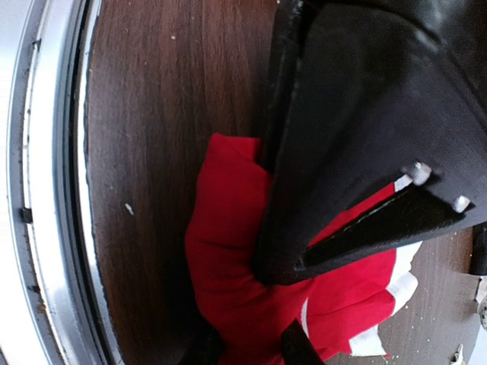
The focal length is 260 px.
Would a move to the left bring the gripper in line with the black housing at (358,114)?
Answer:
Nope
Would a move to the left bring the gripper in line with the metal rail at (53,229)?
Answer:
Yep
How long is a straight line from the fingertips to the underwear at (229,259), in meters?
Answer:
roughly 0.038 m
